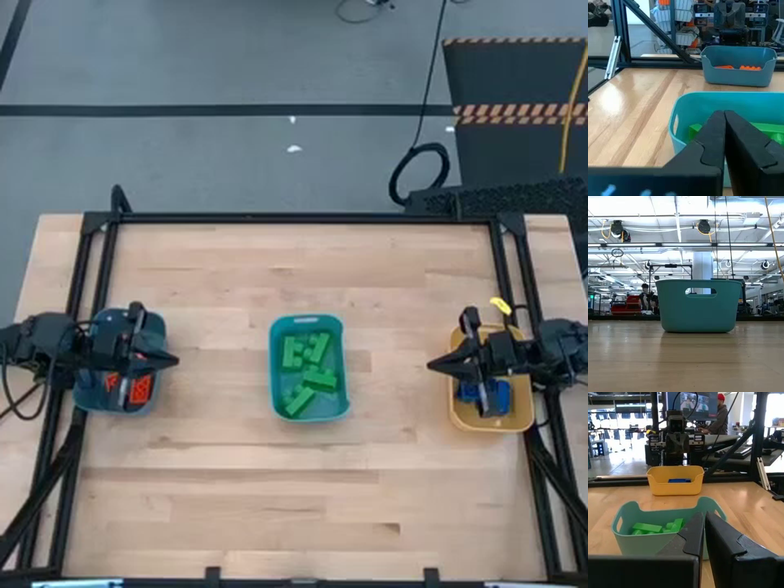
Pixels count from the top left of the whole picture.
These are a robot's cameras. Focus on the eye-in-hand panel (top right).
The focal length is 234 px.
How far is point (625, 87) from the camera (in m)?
0.612
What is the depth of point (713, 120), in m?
0.093
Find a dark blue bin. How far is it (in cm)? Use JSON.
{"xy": [739, 77], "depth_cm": 59.3}
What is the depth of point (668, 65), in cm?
76.9
